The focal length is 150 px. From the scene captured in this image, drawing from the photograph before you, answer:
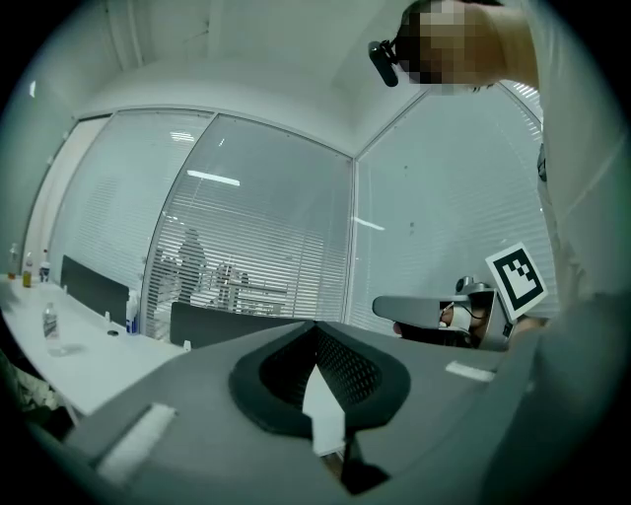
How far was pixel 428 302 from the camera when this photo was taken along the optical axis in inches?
4.45

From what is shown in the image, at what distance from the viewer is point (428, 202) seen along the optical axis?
594mm

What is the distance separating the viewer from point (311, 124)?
1.120m

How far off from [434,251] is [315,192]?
2.748 ft

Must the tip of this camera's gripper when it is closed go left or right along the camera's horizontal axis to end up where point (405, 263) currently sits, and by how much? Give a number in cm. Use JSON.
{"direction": "right", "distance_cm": 43.9}

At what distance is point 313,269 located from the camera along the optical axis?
0.955 m

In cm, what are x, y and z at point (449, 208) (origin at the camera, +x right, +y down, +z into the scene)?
(56.8, -18.1, 49.6)

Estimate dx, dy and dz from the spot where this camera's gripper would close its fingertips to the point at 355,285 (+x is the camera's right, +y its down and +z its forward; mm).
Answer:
(266, 186, 885)

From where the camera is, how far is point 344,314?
0.994 m

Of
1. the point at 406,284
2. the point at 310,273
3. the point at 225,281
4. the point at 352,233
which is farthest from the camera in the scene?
the point at 352,233

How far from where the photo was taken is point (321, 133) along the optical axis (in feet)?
3.774

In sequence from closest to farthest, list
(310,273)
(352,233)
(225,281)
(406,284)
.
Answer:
1. (406,284)
2. (225,281)
3. (310,273)
4. (352,233)

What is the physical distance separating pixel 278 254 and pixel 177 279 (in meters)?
0.593

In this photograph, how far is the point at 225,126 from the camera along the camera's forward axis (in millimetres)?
827

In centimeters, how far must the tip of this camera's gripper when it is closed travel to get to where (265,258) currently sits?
79.5

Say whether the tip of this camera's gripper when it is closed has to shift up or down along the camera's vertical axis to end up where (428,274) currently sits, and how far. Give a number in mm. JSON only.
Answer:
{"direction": "down", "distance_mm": 50}

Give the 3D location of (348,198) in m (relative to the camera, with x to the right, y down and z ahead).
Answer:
(0.268, -0.429, 1.166)

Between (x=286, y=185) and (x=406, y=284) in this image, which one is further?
(x=286, y=185)

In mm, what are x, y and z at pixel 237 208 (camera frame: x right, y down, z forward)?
(-471, -254, 813)

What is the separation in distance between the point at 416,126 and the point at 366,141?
1.785 ft

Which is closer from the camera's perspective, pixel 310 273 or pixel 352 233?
pixel 310 273

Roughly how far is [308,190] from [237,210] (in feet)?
1.654

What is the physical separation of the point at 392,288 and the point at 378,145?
108.9 cm

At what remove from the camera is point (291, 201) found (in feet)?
3.151

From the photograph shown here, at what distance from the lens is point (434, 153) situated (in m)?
0.559

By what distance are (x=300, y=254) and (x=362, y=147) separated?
109.7cm

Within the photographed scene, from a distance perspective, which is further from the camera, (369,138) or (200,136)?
(369,138)
